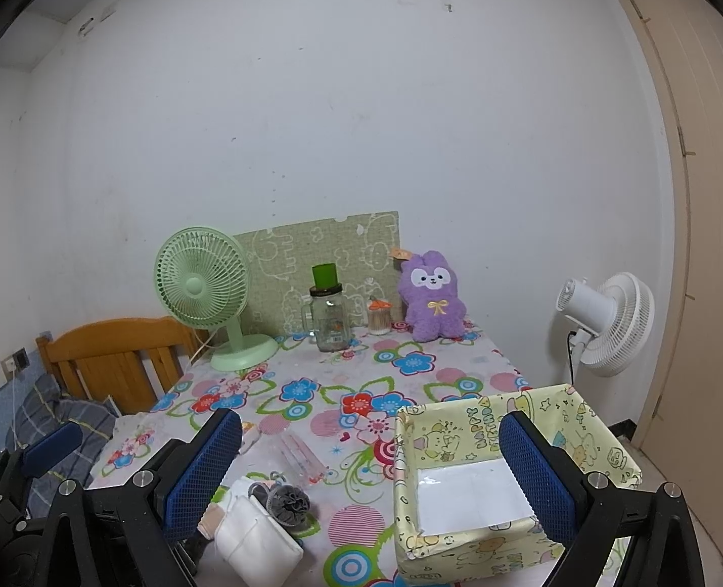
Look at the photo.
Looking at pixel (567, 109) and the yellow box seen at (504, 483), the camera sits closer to the yellow box seen at (504, 483).
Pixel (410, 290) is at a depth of 0.696 metres.
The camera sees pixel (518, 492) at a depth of 0.242 metres.
